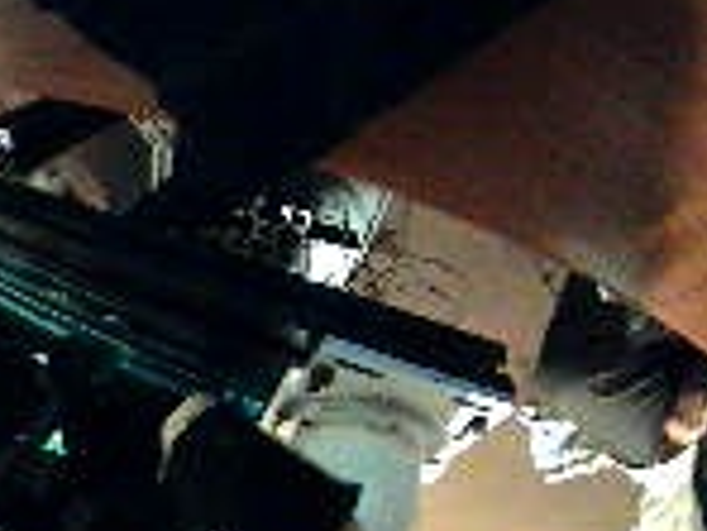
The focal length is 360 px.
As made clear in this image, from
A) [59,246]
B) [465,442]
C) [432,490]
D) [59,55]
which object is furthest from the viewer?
[432,490]

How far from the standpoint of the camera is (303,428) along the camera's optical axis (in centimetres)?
24.2

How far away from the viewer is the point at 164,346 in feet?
0.77

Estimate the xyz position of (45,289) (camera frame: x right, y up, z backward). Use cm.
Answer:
(-23.5, -2.3, -21.2)

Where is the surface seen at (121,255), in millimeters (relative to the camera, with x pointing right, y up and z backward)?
(-138, 5, -189)

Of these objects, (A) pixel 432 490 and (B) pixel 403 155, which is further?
(A) pixel 432 490

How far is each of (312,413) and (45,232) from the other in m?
0.22

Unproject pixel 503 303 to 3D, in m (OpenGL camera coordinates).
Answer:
(0.441, -0.109, -1.088)

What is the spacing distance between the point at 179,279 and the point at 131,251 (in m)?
0.04

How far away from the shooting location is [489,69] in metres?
0.08

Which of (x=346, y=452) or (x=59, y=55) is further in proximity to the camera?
(x=346, y=452)

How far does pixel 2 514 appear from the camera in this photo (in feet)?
0.50

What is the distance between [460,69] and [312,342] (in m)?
0.16

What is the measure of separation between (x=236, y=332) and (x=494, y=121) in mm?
181

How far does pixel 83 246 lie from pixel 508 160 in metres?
0.23

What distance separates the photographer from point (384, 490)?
198mm

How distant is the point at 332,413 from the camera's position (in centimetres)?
23.3

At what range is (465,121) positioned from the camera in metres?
0.08

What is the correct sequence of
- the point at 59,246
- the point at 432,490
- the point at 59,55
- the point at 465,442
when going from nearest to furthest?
the point at 59,55 → the point at 59,246 → the point at 465,442 → the point at 432,490

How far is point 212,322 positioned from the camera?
0.693ft

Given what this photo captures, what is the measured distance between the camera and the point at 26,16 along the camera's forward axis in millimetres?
61

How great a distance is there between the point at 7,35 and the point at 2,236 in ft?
0.69

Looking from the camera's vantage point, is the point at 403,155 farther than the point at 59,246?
No
